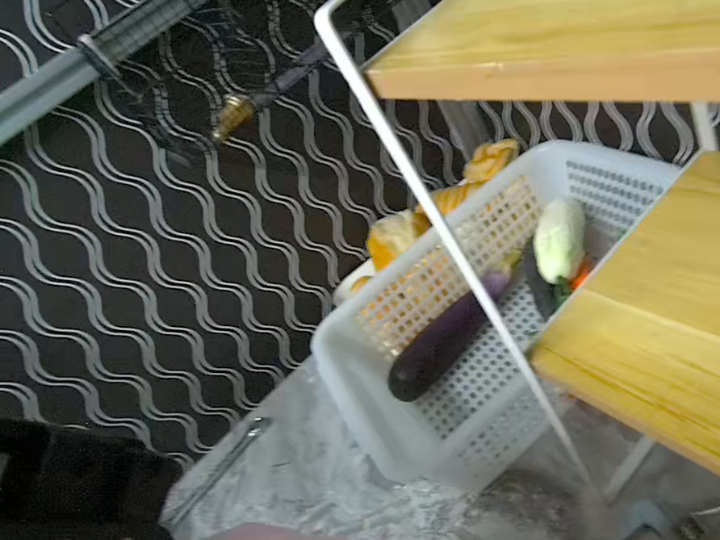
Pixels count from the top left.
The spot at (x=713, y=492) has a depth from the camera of 0.33 m.
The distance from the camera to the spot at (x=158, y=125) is 0.71 m.
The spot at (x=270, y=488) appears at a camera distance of 0.62 m.
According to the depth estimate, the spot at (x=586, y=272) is 0.51 m from the camera.
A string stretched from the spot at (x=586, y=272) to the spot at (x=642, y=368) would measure 0.27 m.
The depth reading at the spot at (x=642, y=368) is 0.25 m.
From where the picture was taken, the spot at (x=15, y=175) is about 0.67 m away.
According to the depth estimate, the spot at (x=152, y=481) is 0.23 m from the camera.
